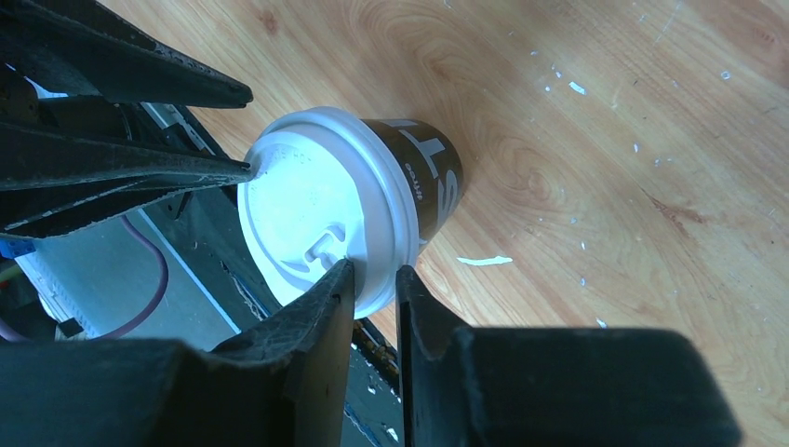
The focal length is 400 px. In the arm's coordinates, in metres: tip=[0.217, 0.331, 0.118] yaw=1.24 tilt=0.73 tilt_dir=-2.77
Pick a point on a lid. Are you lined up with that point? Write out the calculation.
Lid: at (326, 205)
Spot straight below the gripper: (374, 269)
Gap right in the picture ≈ -0.018 m
Gap up in the picture ≈ 0.024 m
Picture right, in the arm's axes = (cos(yaw), sin(yaw)) = (cos(1.24), sin(1.24)) = (0.325, 0.946)
Picture up, in the arm's axes = (-sin(yaw), cos(yaw)) = (-0.946, 0.325)
Move = gap right × picture right + gap up × picture up = -0.018 × (0.325, 0.946) + 0.024 × (-0.946, 0.325) = (-0.029, -0.009) m
Goal = tip + move = (0.217, 0.331) + (-0.029, -0.009) = (0.188, 0.322) m
Distance to move = √((-0.029)² + (-0.009)²) = 0.030 m
Lined up (within 0.02 m)? 0.030 ≥ 0.02, so no
